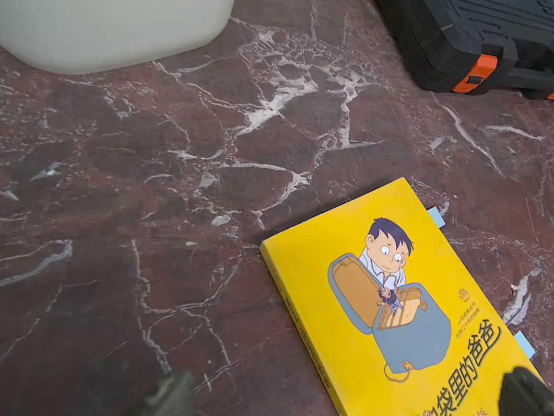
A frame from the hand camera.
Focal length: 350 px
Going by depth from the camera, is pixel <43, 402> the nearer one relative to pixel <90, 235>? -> Yes
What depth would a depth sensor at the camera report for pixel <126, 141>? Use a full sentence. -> Pixel <126, 141> lies at roughly 274 mm from the camera.
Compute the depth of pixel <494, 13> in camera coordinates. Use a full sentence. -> The distance from the camera to pixel <494, 13> is 409 mm.
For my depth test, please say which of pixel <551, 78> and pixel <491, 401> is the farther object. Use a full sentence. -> Ranking pixel <551, 78> and pixel <491, 401> by depth, the farther comes out as pixel <551, 78>.
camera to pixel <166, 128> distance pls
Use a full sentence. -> The depth of pixel <166, 128> is 288 mm.
